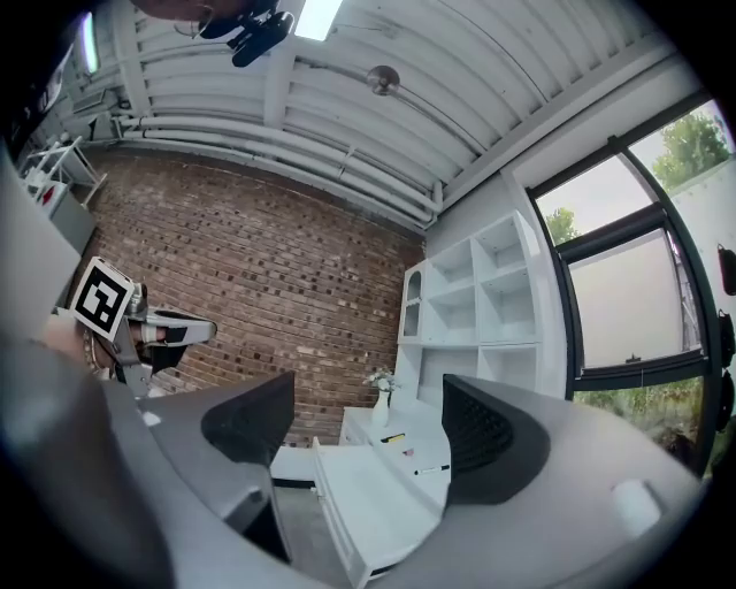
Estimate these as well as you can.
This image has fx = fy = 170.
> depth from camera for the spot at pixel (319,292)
1304mm
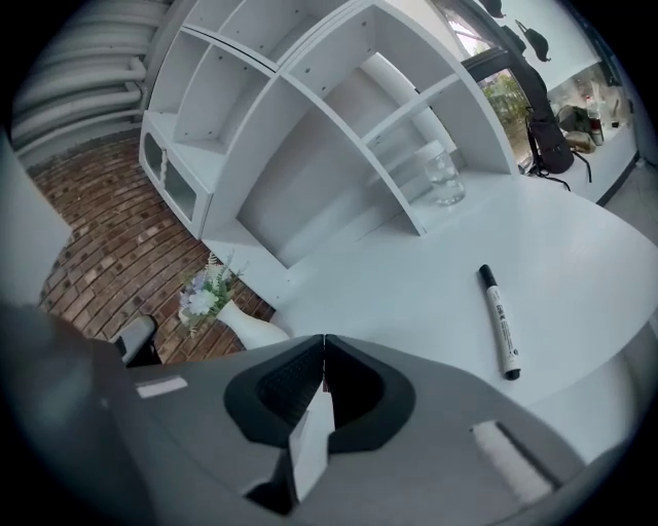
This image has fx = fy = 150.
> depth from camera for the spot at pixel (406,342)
186mm
